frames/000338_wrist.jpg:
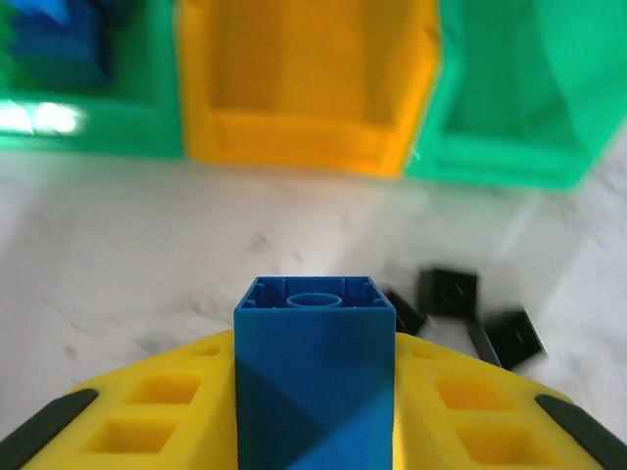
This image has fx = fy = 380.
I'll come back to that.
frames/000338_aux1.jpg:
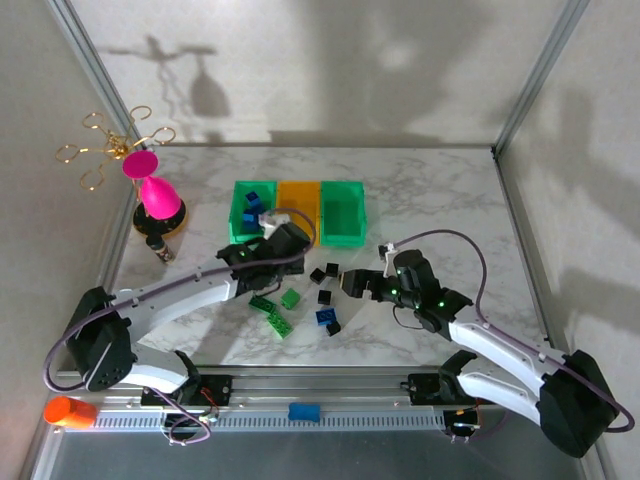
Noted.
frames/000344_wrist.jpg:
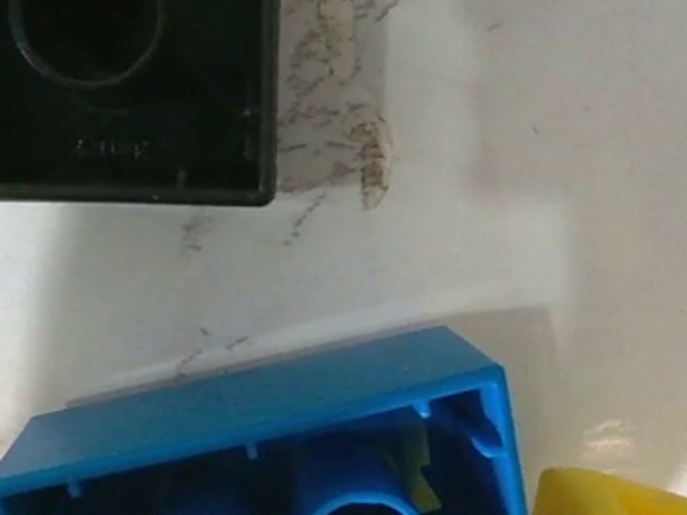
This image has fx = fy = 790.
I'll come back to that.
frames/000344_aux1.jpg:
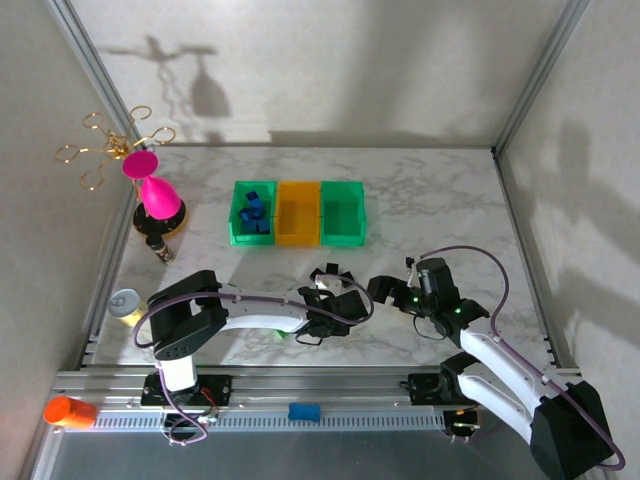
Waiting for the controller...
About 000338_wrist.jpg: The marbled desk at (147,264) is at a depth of 22.1 centimetres.
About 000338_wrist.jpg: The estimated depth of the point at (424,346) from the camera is 8.3 centimetres.
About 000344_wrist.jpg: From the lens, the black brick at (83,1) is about 6.4 centimetres away.
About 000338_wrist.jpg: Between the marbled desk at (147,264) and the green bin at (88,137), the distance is 7.5 centimetres.
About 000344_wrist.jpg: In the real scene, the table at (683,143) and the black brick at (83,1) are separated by 7.1 centimetres, point to point.
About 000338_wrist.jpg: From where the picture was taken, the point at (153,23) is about 16.5 centimetres away.
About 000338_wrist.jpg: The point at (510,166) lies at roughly 23.2 centimetres from the camera.
